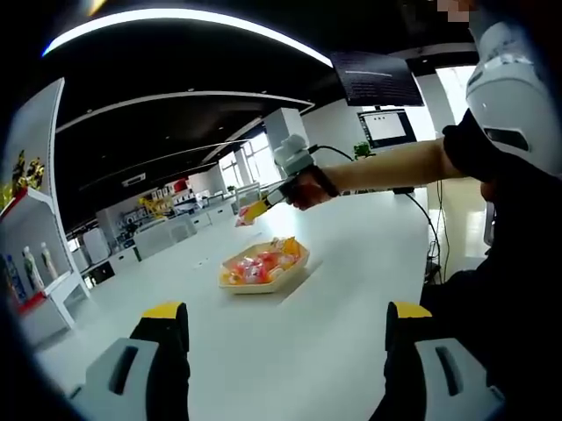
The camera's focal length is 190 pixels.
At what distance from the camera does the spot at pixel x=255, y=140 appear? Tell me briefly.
Roughly 516.9 cm from the viewpoint.

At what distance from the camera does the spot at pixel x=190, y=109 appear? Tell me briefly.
Roughly 276.9 cm from the viewpoint.

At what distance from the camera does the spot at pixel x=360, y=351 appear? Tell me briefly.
Roughly 15.3 cm from the viewpoint.

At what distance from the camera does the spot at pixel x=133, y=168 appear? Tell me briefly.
Roughly 406.2 cm from the viewpoint.

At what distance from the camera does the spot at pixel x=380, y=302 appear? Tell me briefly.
Roughly 21.4 cm from the viewpoint.

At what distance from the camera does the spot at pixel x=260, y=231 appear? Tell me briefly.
Roughly 73.4 cm from the viewpoint.

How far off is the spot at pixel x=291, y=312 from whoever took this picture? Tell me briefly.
Roughly 25.5 cm from the viewpoint.

